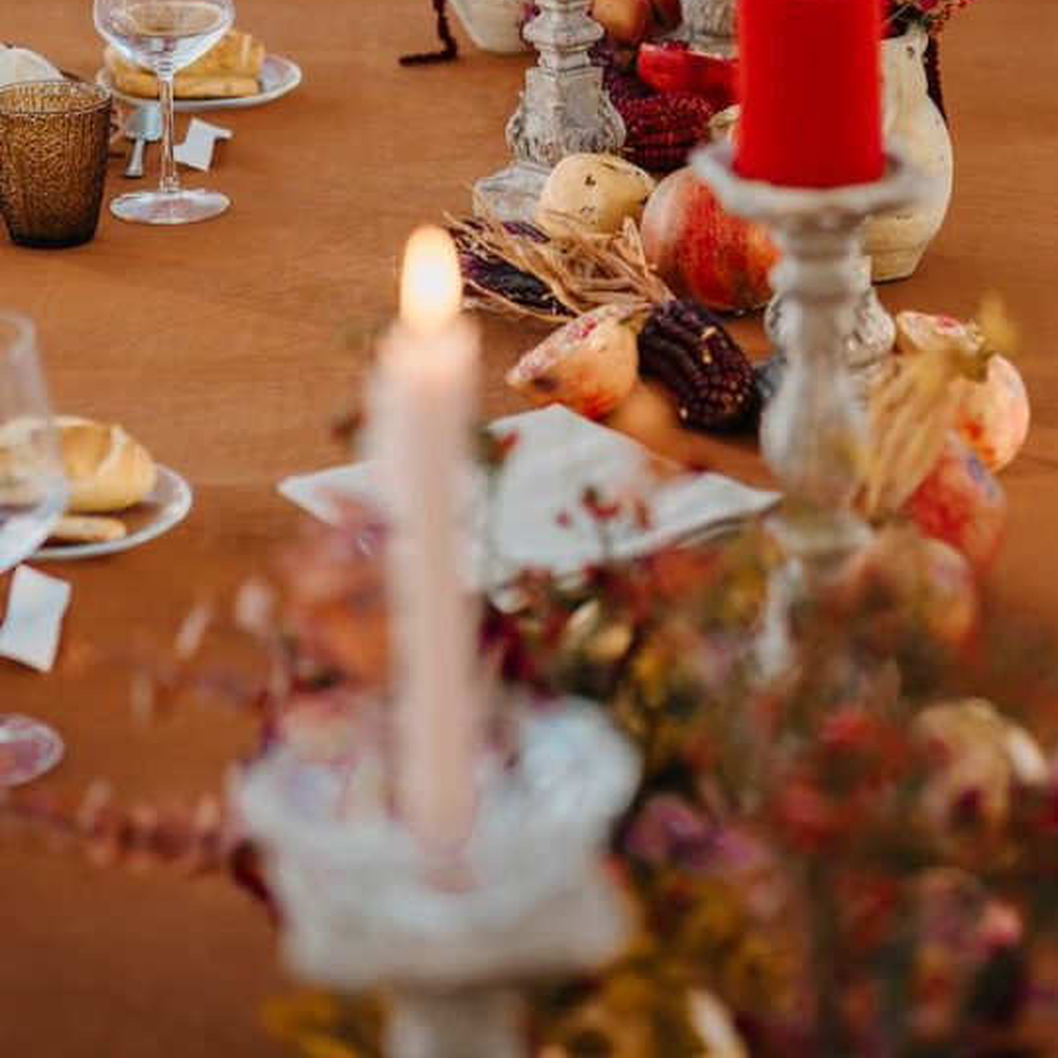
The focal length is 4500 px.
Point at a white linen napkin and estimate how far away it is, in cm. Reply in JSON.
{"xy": [555, 496], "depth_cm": 228.2}
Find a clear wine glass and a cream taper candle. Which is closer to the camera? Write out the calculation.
Clear wine glass: pixel (162, 16), depth ≈ 268.6 cm
Cream taper candle: pixel (433, 541), depth ≈ 153.0 cm
Comparison: 153.0 < 268.6
Answer: cream taper candle
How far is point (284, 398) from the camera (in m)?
2.469
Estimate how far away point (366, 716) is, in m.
1.668
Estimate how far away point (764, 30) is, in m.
1.901
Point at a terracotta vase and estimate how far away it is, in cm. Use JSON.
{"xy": [921, 152], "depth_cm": 256.1}
